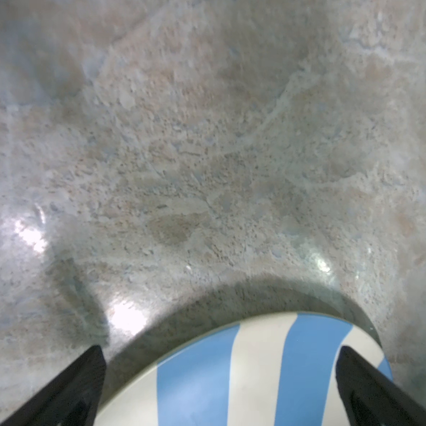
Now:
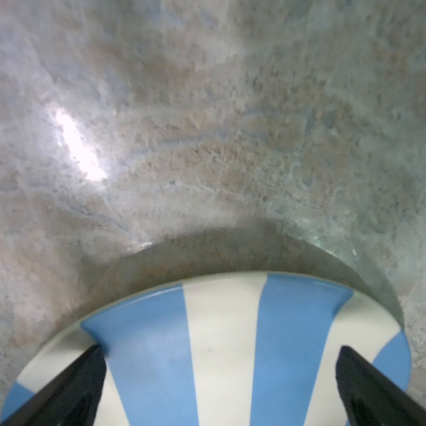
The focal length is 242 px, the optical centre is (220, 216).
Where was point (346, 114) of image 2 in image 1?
[102, 267]
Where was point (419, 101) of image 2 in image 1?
[159, 235]
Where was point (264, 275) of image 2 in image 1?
moved
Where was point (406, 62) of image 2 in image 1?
[128, 219]
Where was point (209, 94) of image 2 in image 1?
out of view
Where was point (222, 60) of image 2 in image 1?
out of view
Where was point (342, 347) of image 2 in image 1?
on the gripper
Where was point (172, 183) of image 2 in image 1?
out of view
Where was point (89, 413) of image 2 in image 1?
on the gripper
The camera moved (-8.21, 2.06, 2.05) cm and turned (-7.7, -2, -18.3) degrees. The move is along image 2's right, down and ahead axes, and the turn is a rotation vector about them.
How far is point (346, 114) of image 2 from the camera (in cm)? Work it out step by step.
Same point in image 1: (102, 267)
Lens distortion: small, but non-square pixels can throw off triangulation
Depth ≈ 7.4 cm
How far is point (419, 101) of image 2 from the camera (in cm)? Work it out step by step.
Same point in image 1: (159, 235)
Lens distortion: small, but non-square pixels can throw off triangulation
Depth ≈ 7.5 cm
